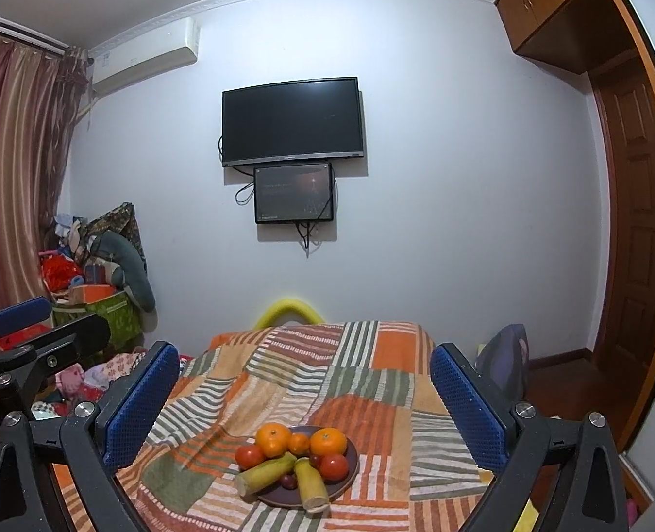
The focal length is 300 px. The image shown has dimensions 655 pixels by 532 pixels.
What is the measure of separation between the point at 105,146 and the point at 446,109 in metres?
2.162

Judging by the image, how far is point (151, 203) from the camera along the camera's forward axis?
1551 millimetres

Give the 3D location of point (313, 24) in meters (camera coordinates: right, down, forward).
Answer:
(-0.049, -1.400, 1.327)

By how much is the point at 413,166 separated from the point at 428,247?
423mm

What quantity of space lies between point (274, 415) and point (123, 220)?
1.554 metres

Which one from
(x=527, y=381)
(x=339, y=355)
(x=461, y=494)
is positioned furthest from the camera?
(x=527, y=381)

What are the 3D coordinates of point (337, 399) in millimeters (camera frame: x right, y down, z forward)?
(25, 289, 606)

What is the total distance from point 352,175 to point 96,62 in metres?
2.028

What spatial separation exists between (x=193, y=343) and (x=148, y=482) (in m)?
1.485

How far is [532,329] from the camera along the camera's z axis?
1.530 meters

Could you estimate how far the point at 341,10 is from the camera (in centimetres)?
130.0

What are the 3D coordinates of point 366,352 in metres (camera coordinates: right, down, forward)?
(0.107, 0.234, 0.788)

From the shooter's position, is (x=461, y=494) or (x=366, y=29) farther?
(x=366, y=29)

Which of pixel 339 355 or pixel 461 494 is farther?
pixel 339 355

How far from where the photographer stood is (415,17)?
1.276 m

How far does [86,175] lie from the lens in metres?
1.545

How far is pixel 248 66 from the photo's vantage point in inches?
54.88

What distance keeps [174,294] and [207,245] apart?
38.6 centimetres

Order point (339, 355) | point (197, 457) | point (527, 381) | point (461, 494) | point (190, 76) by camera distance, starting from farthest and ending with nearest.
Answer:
1. point (190, 76)
2. point (527, 381)
3. point (339, 355)
4. point (197, 457)
5. point (461, 494)

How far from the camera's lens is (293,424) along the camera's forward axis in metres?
0.533

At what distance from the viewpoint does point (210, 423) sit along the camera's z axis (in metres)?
0.527

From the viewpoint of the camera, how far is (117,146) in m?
1.506
